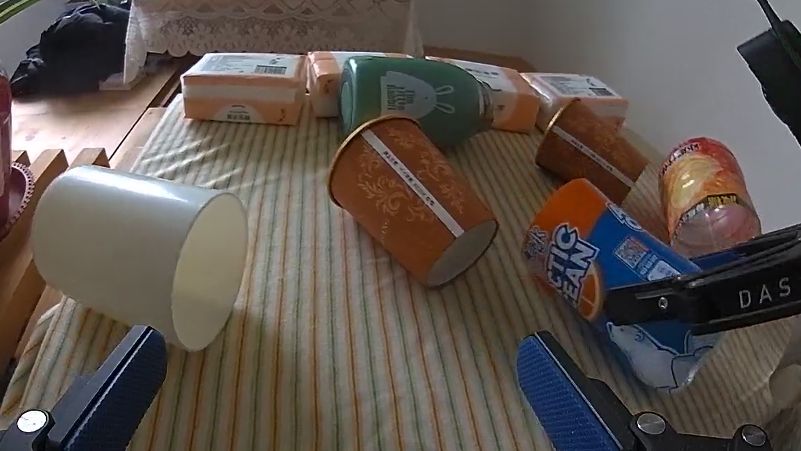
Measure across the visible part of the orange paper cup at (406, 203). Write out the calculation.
Actual size ≈ 5.8 cm
Endpoints: (373, 237), (448, 162)
Apparent size = √((448 − 373)² + (237 − 162)²) = 106 px
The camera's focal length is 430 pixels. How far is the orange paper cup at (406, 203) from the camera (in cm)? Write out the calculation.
Depth = focal length × actual size / apparent size = 430 × 5.8 / 106 = 23.5 cm
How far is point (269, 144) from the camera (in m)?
0.351
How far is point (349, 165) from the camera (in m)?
0.243
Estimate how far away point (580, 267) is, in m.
0.201
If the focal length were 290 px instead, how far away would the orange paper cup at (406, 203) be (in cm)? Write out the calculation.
Depth = focal length × actual size / apparent size = 290 × 5.8 / 106 = 15.9 cm
